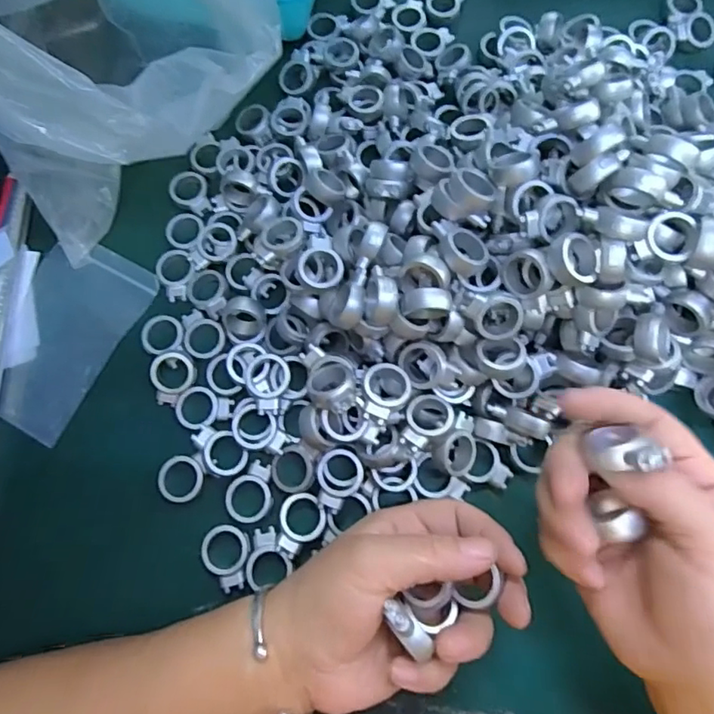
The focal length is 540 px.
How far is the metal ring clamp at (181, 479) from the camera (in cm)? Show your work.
Edges: (181, 455), (181, 504)
Real span ≈ 2.9 cm
Apparent span = 504 - 455 = 49 px
Depth = focal length × real span / apparent span = 540 × 2.9 / 49 = 32.0 cm
